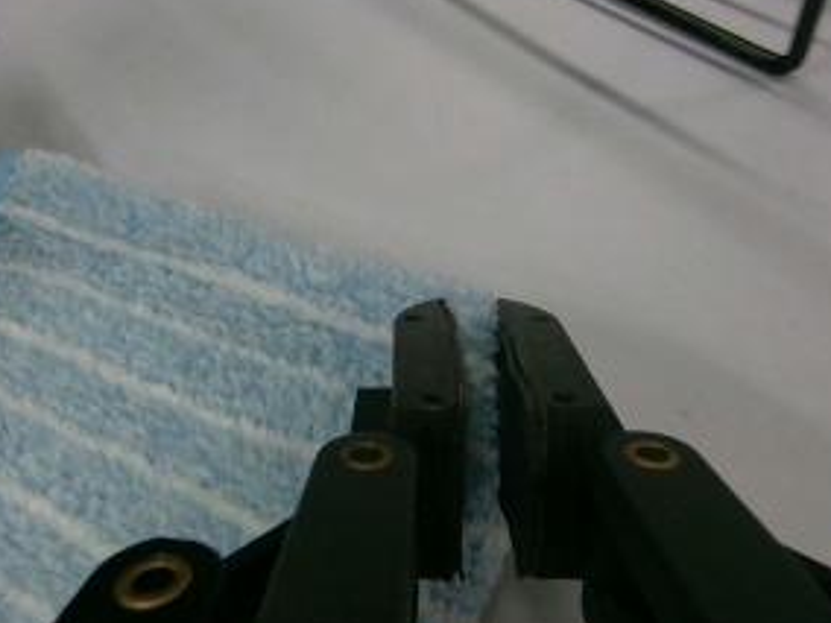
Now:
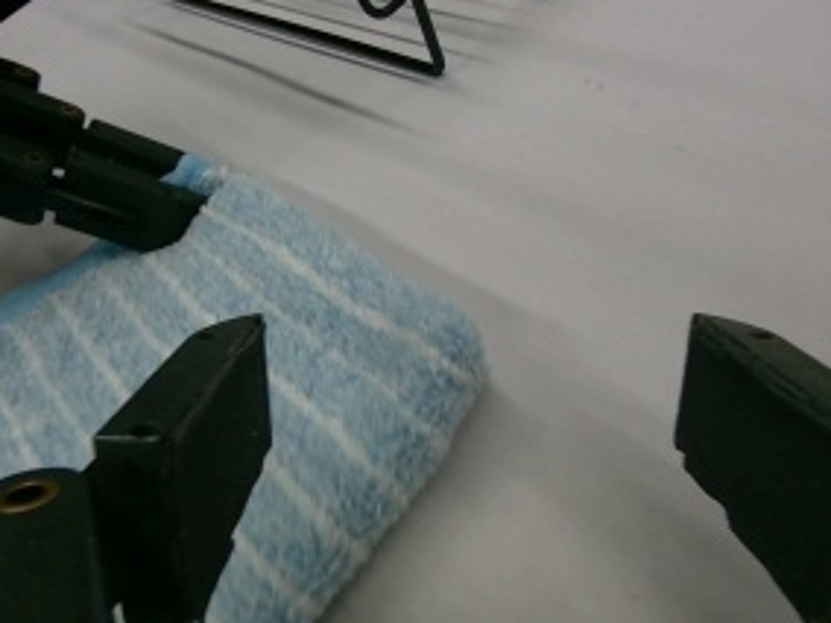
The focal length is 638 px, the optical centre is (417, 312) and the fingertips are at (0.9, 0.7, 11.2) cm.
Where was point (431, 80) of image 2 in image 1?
[769, 81]
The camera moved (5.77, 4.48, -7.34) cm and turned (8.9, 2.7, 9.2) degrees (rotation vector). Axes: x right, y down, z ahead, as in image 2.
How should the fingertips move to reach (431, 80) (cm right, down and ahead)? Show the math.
Same point in image 1: (769, 81)
Lens distortion: small
Without the rotation = (769, 81) rotated by (-8.9, -2.7, -9.2) degrees = (685, 145)
Disparity in x = 685 - 431 = 254 px
Pixels from centre = 685 - 417 = 268 px
Depth = (focal length * move right - pixels from centre * move ahead) / disparity = (638 * 5.77 - 268 * (-7.34)) / 254 = (3681.26 - (-1967.12)) / 254 = 5648.38 / 254 = 22.2 cm
Right of the camera = (x - centre x) * depth / focal length = (431 - 417) * 22.2 / 638 = 0.5 cm
Down from the camera = (y - centre y) * depth / focal length = (80 - 312) * 22.2 / 638 = -8.1 cm
Offset = (right, down, depth) - fingertips = (0.5, -8.1, 22.2) - (0.9, 0.7, 11.2) = (-0.4, -8.8, 11.0) cm
Between the fingers? no
